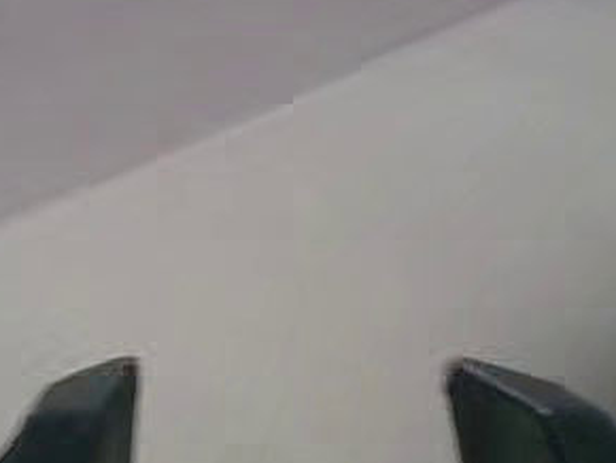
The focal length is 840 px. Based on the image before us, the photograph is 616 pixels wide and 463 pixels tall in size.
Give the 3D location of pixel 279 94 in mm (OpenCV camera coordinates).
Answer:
(-12, -52, 333)

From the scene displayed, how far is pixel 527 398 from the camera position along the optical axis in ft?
0.273

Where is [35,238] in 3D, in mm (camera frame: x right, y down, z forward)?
(-86, 2, 259)

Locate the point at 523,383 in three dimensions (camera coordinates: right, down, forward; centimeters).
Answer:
(2.3, 1.6, 8.9)

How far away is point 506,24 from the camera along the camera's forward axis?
1.250ft

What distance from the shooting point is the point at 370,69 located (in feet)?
1.139

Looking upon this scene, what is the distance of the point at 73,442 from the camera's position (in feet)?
0.231

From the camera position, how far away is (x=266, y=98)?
331 mm

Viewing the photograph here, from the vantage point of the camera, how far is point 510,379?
0.092 meters

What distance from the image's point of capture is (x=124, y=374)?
3.55 inches

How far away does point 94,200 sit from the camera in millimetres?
274

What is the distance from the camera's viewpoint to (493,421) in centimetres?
8.9
